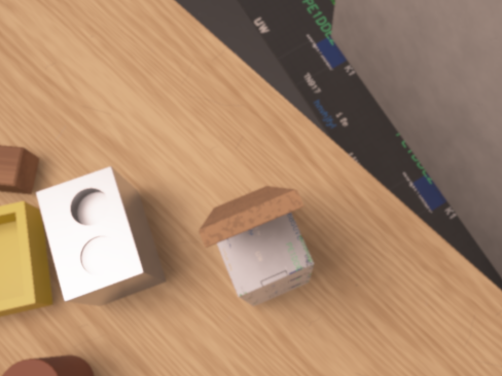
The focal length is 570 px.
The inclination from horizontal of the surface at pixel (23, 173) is 89 deg.
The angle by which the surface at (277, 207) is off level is 16 deg.
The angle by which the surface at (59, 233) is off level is 0 deg.
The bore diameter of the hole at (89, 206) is 2.7 cm.
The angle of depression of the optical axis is 75 deg.
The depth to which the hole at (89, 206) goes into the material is 1.5 cm.
